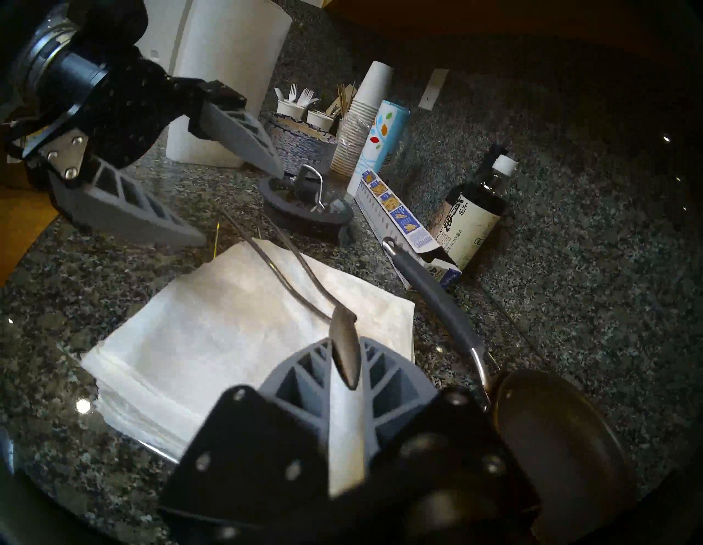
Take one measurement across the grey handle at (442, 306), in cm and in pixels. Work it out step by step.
Actual span ≈ 14.9 cm
Opposite edges: (398, 245), (486, 367)
Span in the image = √((486 - 398)² + (367 - 245)²) = 150 px
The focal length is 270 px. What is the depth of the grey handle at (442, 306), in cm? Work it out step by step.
Depth = focal length × actual span / span in the image = 270 × 14.9 / 150 = 26.8 cm
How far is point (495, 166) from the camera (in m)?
0.36
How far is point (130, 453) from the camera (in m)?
0.12
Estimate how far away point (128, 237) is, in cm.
11.4
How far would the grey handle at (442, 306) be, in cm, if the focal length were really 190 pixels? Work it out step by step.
Depth = focal length × actual span / span in the image = 190 × 14.9 / 150 = 18.9 cm
